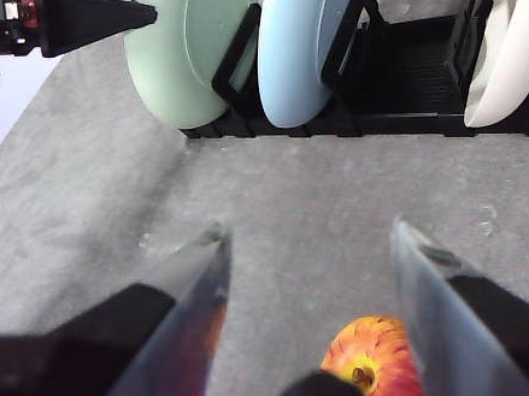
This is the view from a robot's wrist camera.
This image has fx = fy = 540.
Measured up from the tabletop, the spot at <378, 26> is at 27 mm.
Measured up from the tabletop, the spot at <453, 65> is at 63 mm.
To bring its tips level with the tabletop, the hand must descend 229 mm.
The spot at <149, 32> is 153 mm above the tabletop.
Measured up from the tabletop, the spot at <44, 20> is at 219 mm.
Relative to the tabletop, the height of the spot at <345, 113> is 27 mm.
